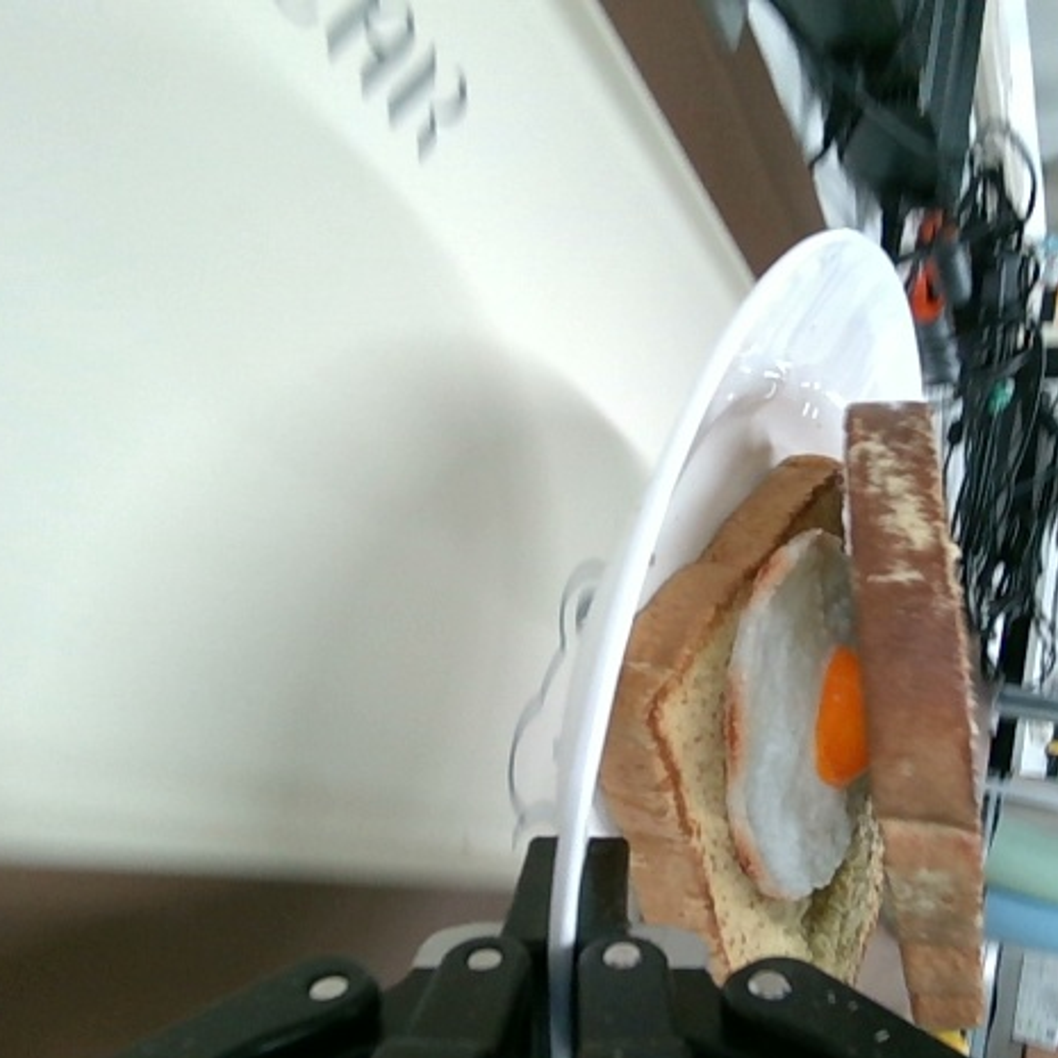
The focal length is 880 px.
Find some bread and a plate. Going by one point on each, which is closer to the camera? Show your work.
Bread: at (904, 556), depth ≈ 15.6 cm
Plate: at (817, 342), depth ≈ 21.6 cm
Comparison: 15.6 < 21.6
Closer to the camera: bread
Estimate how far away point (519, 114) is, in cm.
26.1
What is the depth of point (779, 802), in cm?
18.0
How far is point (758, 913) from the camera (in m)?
0.192
